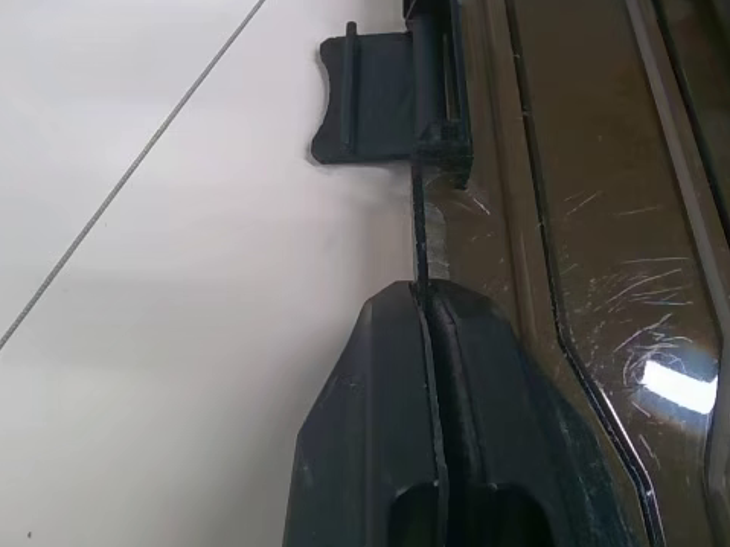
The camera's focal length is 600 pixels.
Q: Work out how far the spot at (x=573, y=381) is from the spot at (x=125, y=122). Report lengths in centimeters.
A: 9.9 centimetres
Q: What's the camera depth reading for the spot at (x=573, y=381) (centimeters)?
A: 9.6 centimetres
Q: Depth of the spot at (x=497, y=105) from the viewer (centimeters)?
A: 11.6 centimetres
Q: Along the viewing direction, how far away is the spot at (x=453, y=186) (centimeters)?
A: 10.9 centimetres
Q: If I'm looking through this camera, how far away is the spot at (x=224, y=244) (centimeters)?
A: 11.0 centimetres
